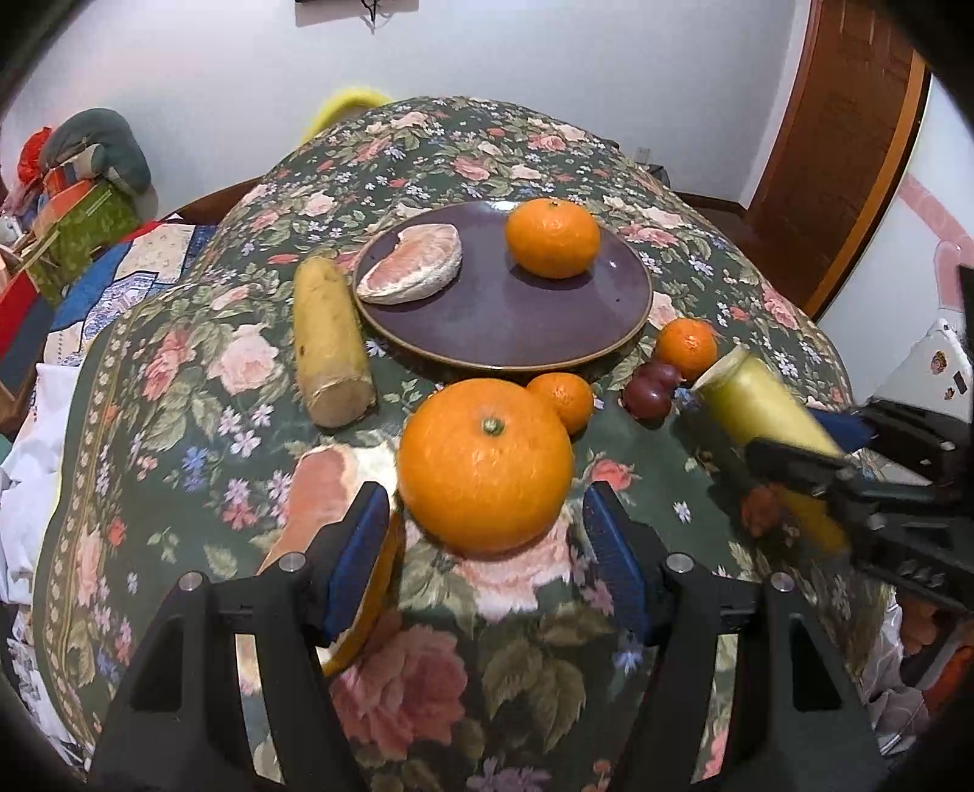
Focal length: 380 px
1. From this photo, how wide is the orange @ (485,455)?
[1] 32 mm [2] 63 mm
2
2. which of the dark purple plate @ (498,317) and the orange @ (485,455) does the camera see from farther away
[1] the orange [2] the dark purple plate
2
